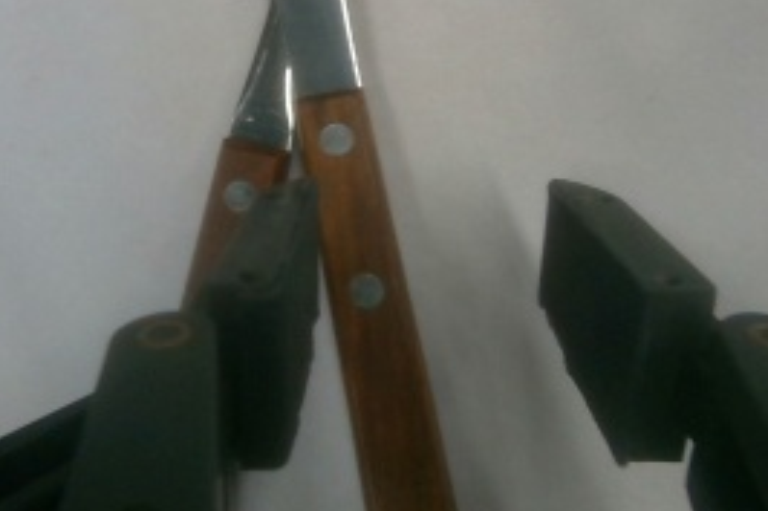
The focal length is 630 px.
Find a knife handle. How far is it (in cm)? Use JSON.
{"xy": [402, 463], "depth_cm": 11.4}
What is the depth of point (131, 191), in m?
0.127
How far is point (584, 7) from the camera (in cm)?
12.6
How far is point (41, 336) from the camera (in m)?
0.124
